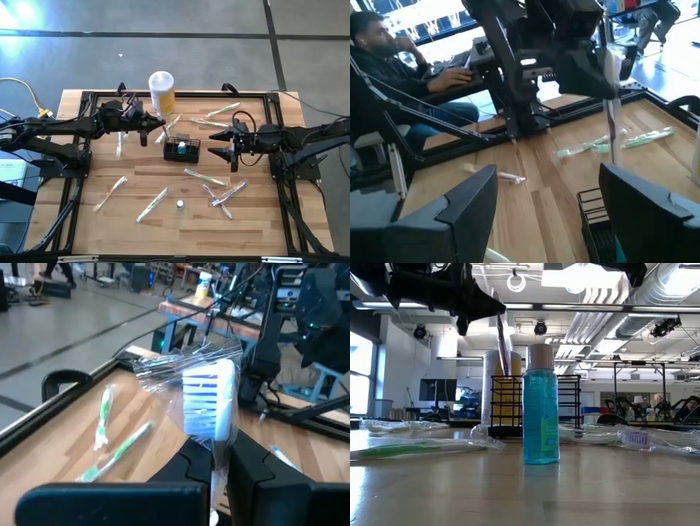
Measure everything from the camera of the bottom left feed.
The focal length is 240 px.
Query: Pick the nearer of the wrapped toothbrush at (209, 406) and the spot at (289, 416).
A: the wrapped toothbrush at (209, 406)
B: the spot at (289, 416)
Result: A
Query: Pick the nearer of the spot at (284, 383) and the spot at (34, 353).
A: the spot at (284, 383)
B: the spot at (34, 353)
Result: A
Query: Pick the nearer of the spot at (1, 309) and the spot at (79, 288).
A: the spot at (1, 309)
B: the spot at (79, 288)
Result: A
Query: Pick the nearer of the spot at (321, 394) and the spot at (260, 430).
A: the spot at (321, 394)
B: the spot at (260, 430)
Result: B
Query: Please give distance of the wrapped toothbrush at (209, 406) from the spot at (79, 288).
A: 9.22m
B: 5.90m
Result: B
